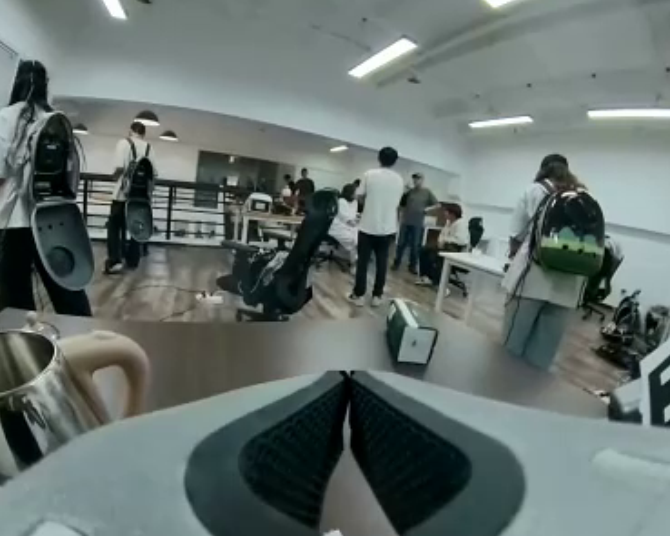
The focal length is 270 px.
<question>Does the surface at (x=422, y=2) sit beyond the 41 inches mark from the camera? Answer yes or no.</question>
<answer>Yes</answer>
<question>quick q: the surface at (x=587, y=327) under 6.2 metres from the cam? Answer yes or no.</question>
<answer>Yes</answer>
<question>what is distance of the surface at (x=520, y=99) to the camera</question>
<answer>3681 millimetres</answer>
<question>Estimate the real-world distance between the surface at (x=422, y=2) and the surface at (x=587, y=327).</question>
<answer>4743 millimetres</answer>
